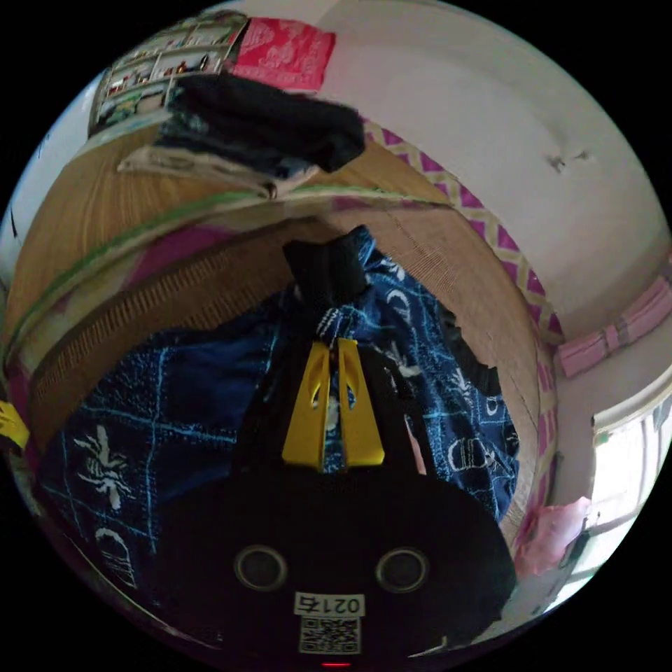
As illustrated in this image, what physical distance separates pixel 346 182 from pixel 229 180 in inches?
14.33

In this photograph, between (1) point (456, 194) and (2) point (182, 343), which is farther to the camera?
(1) point (456, 194)

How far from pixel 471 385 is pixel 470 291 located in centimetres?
36.8

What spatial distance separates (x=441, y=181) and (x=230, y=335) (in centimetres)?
194.2

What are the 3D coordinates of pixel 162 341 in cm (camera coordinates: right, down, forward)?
(-18.2, -0.1, 15.7)

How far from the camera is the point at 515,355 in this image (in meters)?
0.597

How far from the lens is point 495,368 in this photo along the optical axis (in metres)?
0.429

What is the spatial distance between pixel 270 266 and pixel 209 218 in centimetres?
14.4

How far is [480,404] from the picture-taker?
358mm

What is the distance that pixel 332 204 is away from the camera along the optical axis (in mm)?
400

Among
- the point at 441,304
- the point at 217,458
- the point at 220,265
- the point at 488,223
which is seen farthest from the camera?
the point at 488,223

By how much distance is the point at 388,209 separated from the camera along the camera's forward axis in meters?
0.531

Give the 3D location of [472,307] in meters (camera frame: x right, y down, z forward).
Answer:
(0.411, -0.105, 0.527)

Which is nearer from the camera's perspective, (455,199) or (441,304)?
(441,304)

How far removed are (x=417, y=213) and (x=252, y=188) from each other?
24.86 inches

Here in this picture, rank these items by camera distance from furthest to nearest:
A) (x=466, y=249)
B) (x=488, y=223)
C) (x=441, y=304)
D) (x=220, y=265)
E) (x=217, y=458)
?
(x=488, y=223), (x=466, y=249), (x=441, y=304), (x=220, y=265), (x=217, y=458)

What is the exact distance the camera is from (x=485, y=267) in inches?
32.88

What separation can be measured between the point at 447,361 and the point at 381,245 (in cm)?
28.8

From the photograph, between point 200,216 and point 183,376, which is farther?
point 200,216

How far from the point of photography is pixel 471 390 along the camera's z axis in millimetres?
355

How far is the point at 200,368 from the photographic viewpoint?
6.71 inches

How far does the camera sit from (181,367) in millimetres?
161

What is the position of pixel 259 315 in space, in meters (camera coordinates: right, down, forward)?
(-0.093, -0.031, 0.220)
